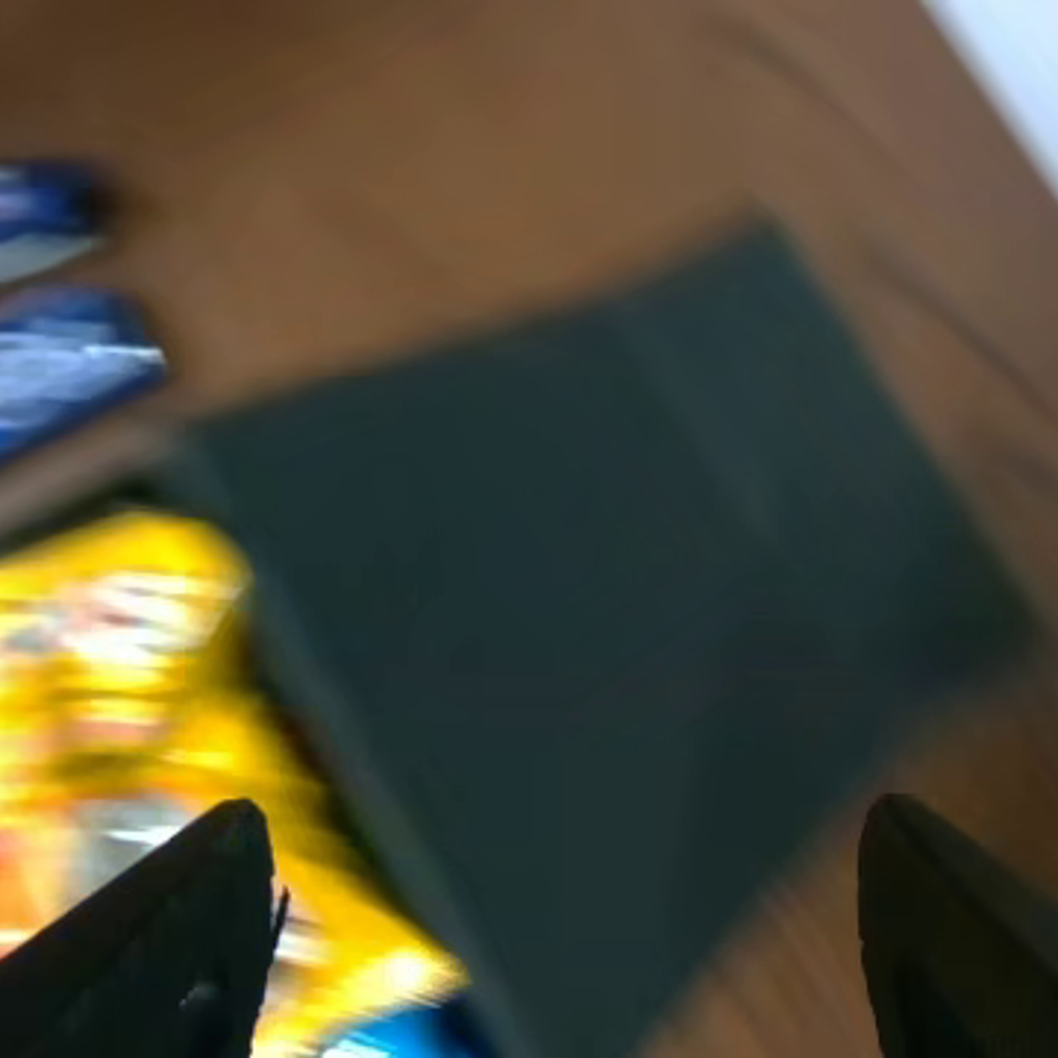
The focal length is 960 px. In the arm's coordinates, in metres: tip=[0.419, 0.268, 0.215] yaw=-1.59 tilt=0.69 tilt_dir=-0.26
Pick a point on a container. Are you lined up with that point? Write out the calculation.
Container: at (592, 559)
Where the gripper would land if lowered straight down: (435, 803)
Gap right in the image ~ 0.049 m
Gap up in the image ~ 0.071 m
Image right, in the arm's axes = (cos(yaw), sin(yaw)) = (cos(-1.59), sin(-1.59)) = (-0.019, -1.000)
Image up, in the arm's axes = (-sin(yaw), cos(yaw)) = (1.000, -0.019)
Move = gap right * image right + gap up * image up = 0.049 * (-0.019, -1.000) + 0.071 * (1.000, -0.019) = (0.070, -0.050) m
Target = tip + move = (0.419, 0.268) + (0.070, -0.050) = (0.489, 0.218) m
Length of the move = sqrt(0.070**2 + (-0.050)**2) = 0.086 m
Lined up (within 0.02 m)? 0.086 >= 0.02, so no
